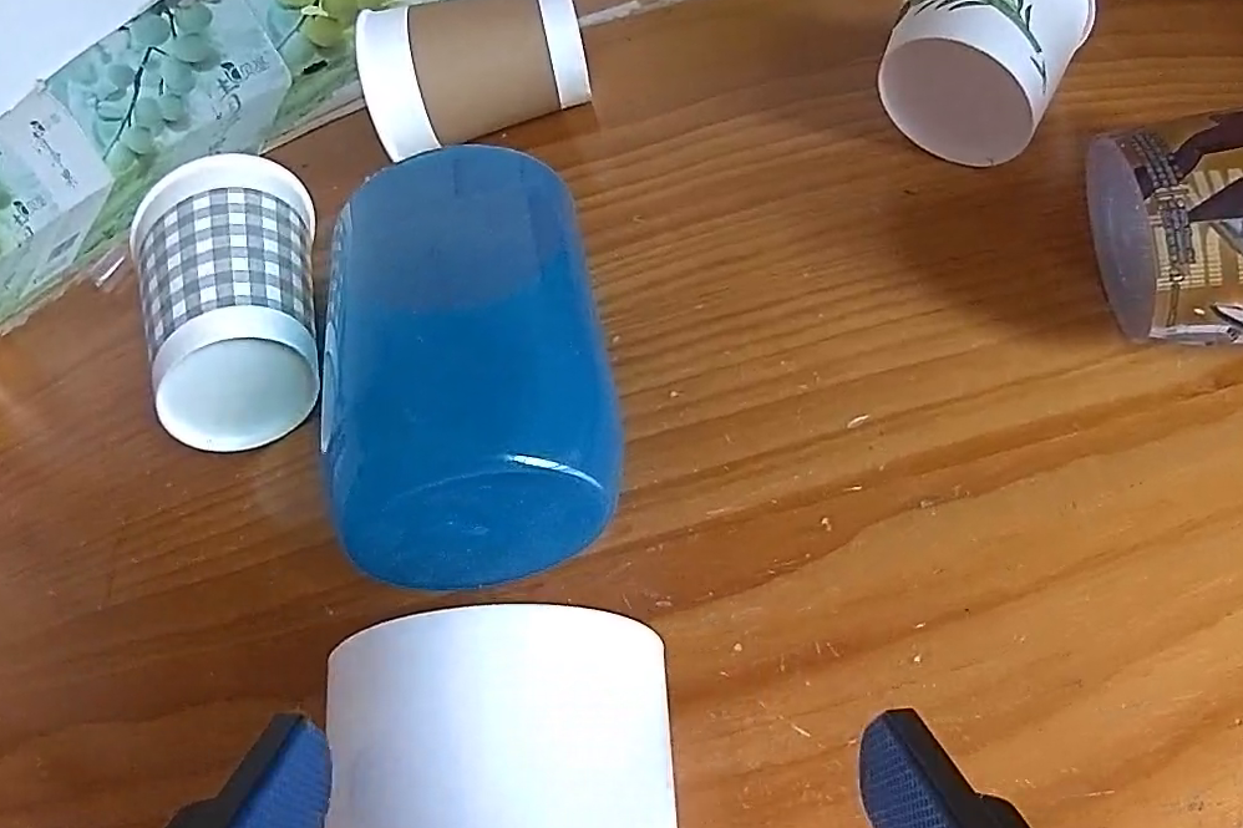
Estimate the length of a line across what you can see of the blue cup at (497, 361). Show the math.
Actual size ≈ 6.6 cm
Endpoints: (320, 392), (605, 343)
Apparent size = √((605 - 320)² + (392 - 343)²) = 289 px
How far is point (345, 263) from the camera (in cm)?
18.1
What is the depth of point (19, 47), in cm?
32.3
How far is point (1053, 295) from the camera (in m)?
0.18
